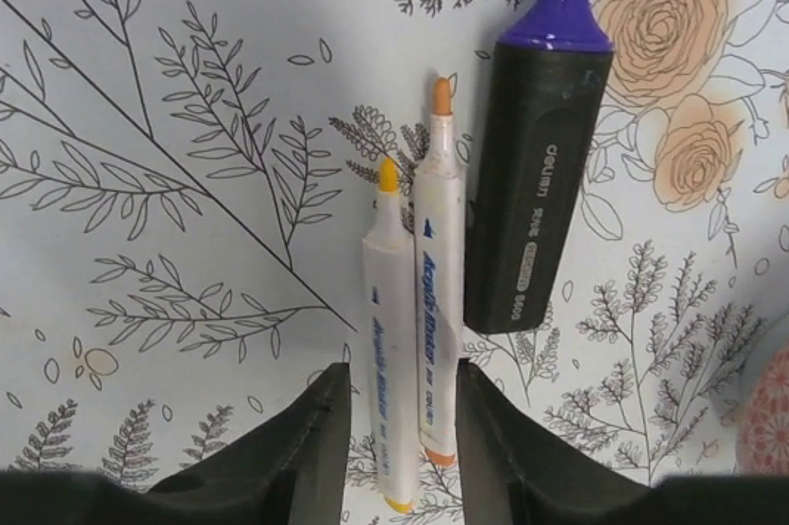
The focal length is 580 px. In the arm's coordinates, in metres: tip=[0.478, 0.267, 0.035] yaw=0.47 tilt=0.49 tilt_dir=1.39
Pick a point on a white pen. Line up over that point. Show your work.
White pen: at (440, 174)
Spot straight below the gripper: (397, 360)
Offset right in the picture ~ 0.011 m
Offset up in the picture ~ 0.049 m
Picture right, in the arm's axes = (cos(yaw), sin(yaw)) = (cos(0.47), sin(0.47)) = (0.892, 0.453)
Picture up, in the arm's axes = (-sin(yaw), cos(yaw)) = (-0.453, 0.892)
Move = offset right * picture right + offset up * picture up = 0.011 * (0.892, 0.453) + 0.049 * (-0.453, 0.892) = (-0.012, 0.049) m
Target = tip + move = (0.478, 0.267) + (-0.012, 0.049) = (0.466, 0.316) m
Distance to move = sqrt((-0.012)**2 + 0.049**2) = 0.050 m
Lined up already (within 0.02 m)? 0.050 >= 0.02, so no
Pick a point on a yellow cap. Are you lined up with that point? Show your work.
Yellow cap: at (387, 173)
Spot straight below the gripper: (397, 360)
Offset right in the picture ~ -0.001 m
Offset up in the picture ~ 0.050 m
Picture right, in the arm's axes = (cos(yaw), sin(yaw)) = (cos(0.47), sin(0.47)) = (0.892, 0.453)
Picture up, in the arm's axes = (-sin(yaw), cos(yaw)) = (-0.453, 0.892)
Move = offset right * picture right + offset up * picture up = -0.001 * (0.892, 0.453) + 0.050 * (-0.453, 0.892) = (-0.024, 0.044) m
Target = tip + move = (0.478, 0.267) + (-0.024, 0.044) = (0.454, 0.311) m
Distance to move = sqrt((-0.024)**2 + 0.044**2) = 0.050 m
Lined up (within 0.02 m)? 0.050 >= 0.02, so no
